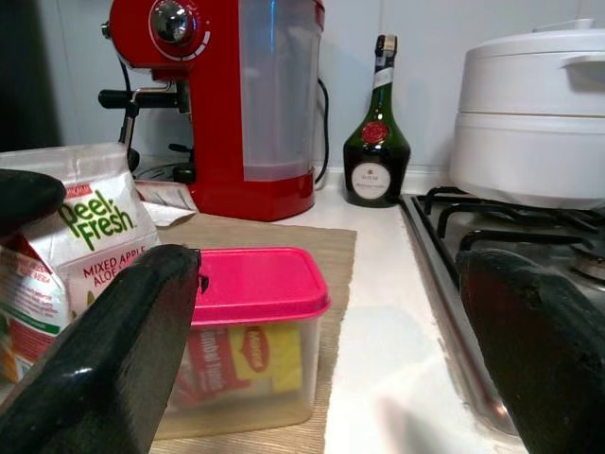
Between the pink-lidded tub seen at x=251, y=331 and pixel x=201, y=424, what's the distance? 2.1 inches
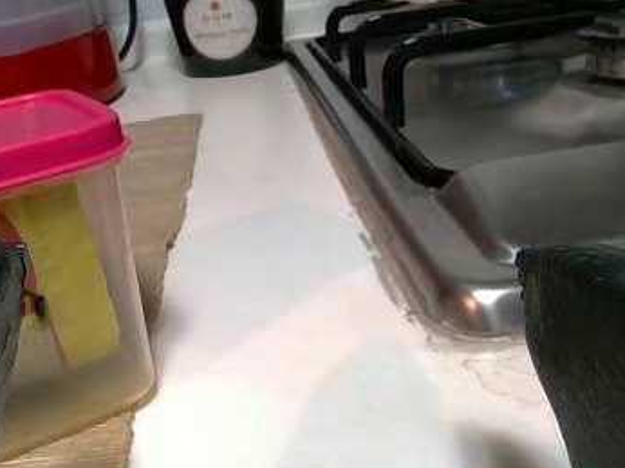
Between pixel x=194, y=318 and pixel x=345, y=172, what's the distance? 4.9 inches
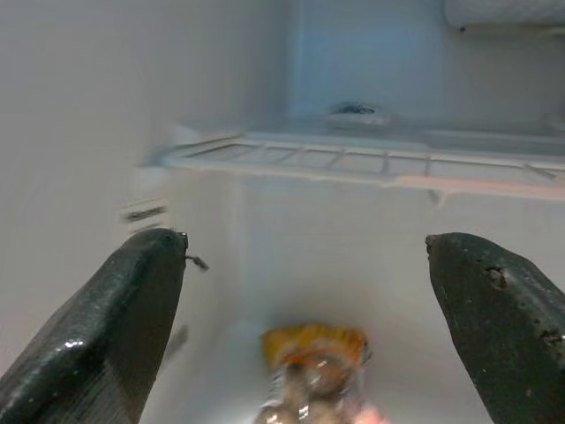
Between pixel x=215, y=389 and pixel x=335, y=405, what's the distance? 3.9 inches
